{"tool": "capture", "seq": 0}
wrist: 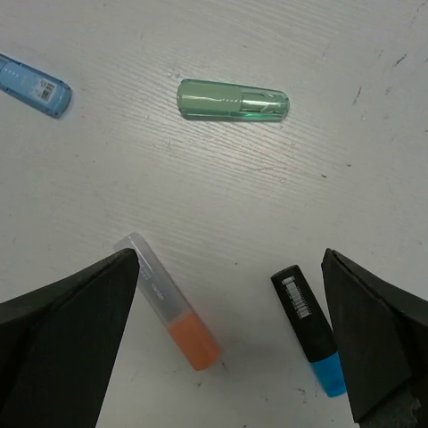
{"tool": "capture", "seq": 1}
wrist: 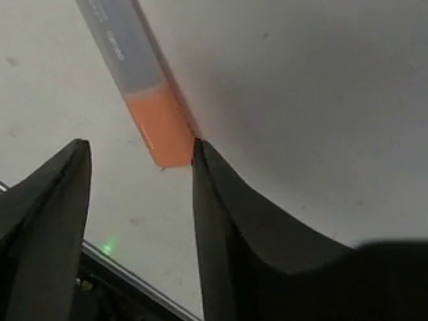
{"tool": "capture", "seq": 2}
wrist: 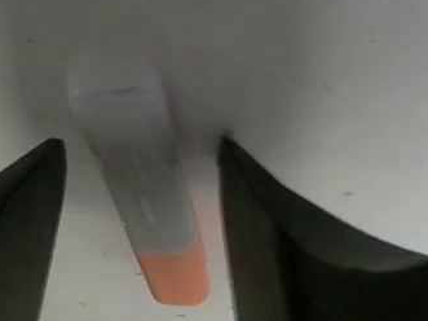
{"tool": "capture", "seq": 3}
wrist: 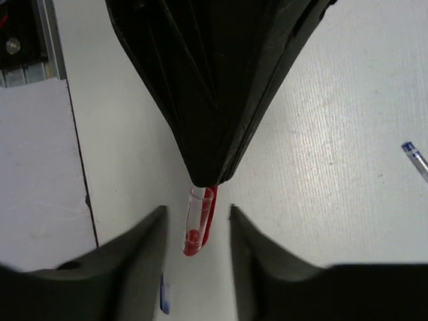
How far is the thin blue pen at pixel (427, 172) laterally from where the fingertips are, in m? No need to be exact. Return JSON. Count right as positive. {"right_m": 0.24}
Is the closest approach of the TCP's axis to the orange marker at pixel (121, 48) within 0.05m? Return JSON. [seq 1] {"answer": true}
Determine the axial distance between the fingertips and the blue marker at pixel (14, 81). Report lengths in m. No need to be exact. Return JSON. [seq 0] {"answer_m": 0.16}
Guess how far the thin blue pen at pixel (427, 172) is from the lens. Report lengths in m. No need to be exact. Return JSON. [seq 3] {"answer_m": 0.31}
